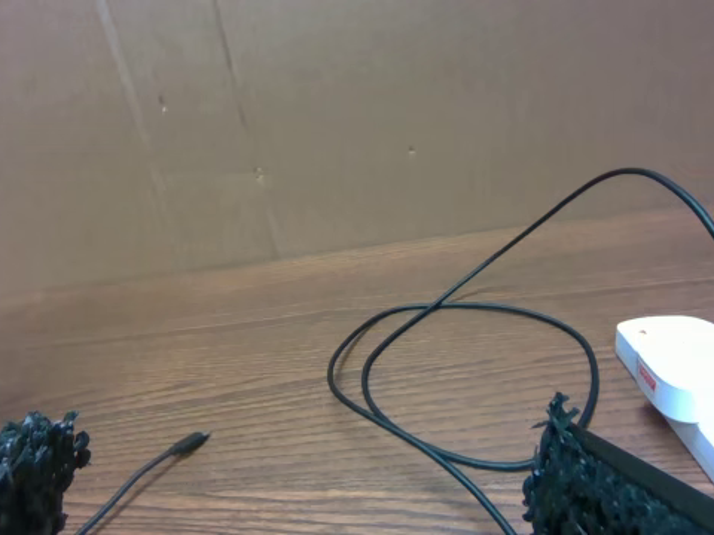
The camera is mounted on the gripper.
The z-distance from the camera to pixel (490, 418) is 34 centimetres.
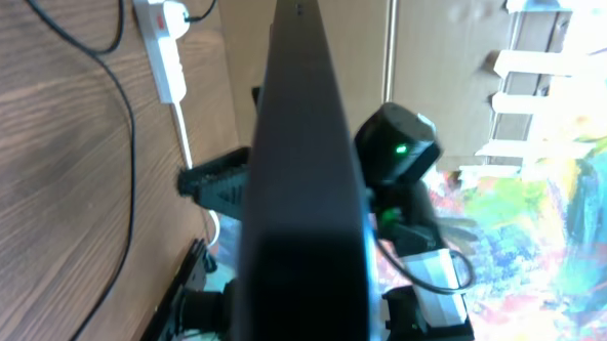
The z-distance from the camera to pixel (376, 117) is 30 centimetres.
